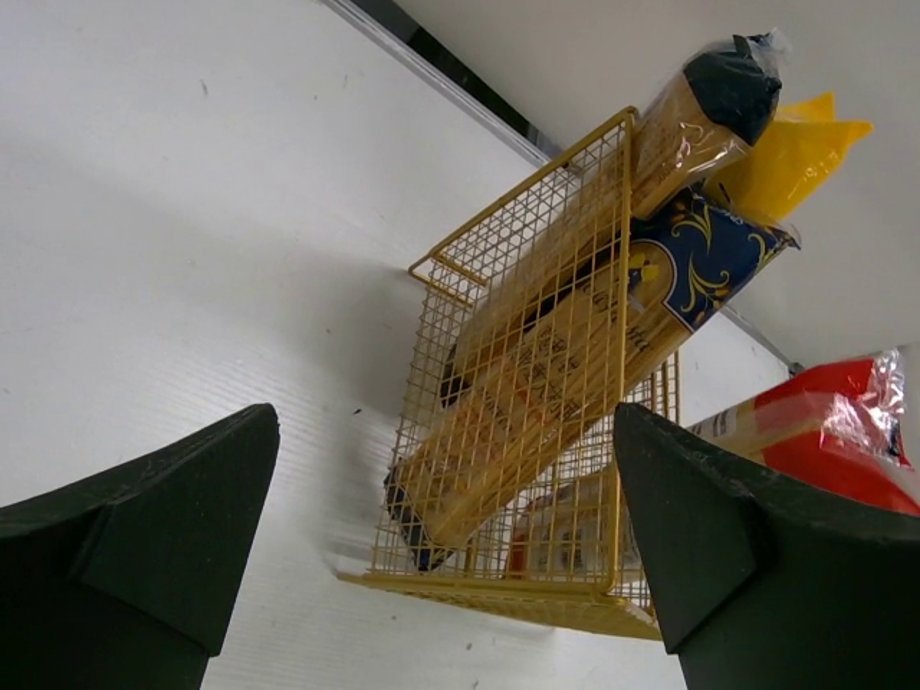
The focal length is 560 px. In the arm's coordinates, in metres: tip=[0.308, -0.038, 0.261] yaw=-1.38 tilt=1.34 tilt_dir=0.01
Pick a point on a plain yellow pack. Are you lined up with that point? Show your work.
Plain yellow pack: pixel (802, 144)
Where the gripper would land if lowered straight down: (204, 507)
Offset right in the picture ~ 0.204 m
Offset up in the picture ~ 0.175 m
Picture right, in the arm's axes = (cos(yaw), sin(yaw)) = (cos(-1.38), sin(-1.38)) = (0.190, -0.982)
Picture up, in the arm's axes = (-sin(yaw), cos(yaw)) = (0.982, 0.190)
Move = offset right * picture right + offset up * picture up = 0.204 * (0.190, -0.982) + 0.175 * (0.982, 0.190) = (0.211, -0.167) m
Target = tip + move = (0.308, -0.038) + (0.211, -0.167) = (0.519, -0.205) m
Length of the move = sqrt(0.211**2 + (-0.167)**2) = 0.269 m
Lined up (within 0.02 m)? 0.269 >= 0.02, so no
